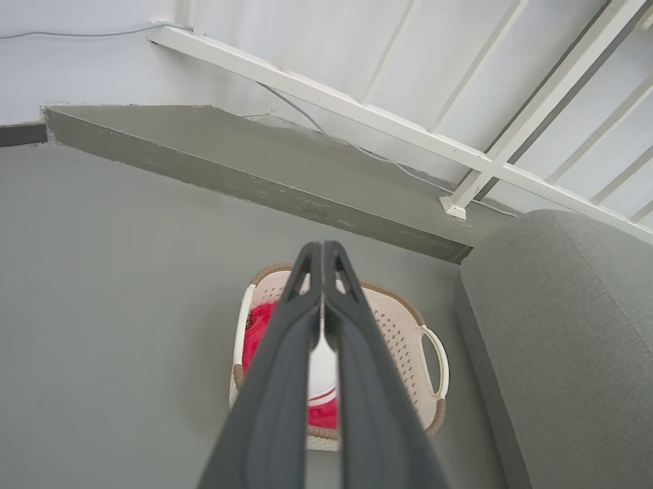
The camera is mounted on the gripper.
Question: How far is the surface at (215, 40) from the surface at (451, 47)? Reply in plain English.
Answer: From the surface at (215, 40) to the surface at (451, 47) it is 639 mm.

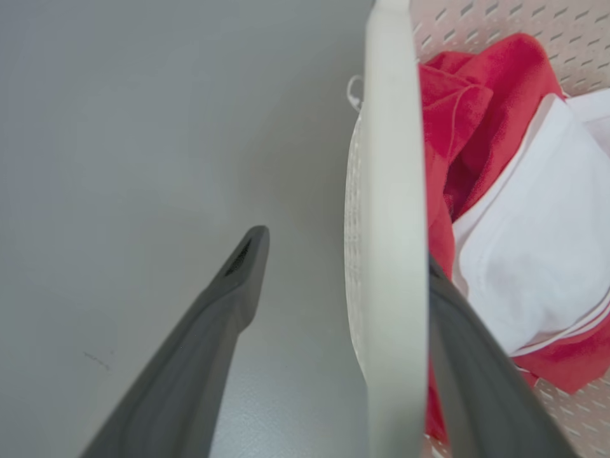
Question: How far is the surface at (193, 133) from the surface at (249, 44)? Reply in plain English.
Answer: From the surface at (193, 133) to the surface at (249, 44) it is 74 mm.

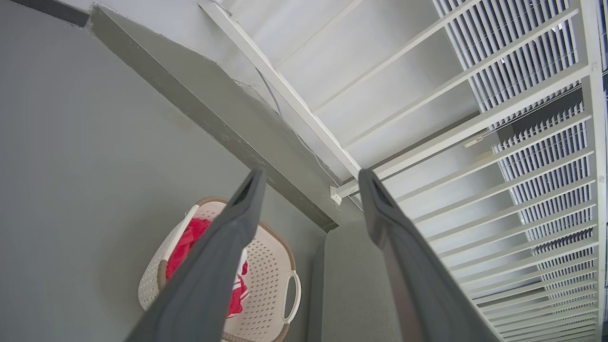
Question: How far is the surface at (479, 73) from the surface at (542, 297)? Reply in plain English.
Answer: From the surface at (479, 73) to the surface at (542, 297) it is 1530 mm.

